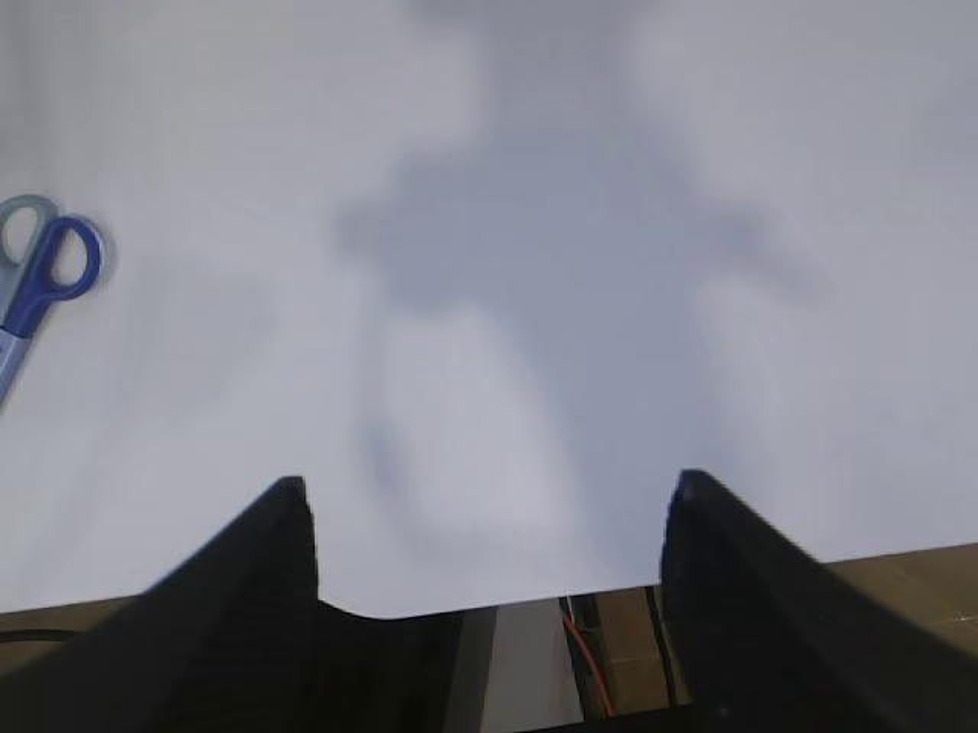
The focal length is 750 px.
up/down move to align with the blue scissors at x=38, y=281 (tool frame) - down: 35mm
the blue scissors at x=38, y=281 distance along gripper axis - 200mm
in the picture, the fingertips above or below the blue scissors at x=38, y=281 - below
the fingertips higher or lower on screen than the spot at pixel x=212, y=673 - higher
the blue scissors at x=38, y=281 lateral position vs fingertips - left: 181mm
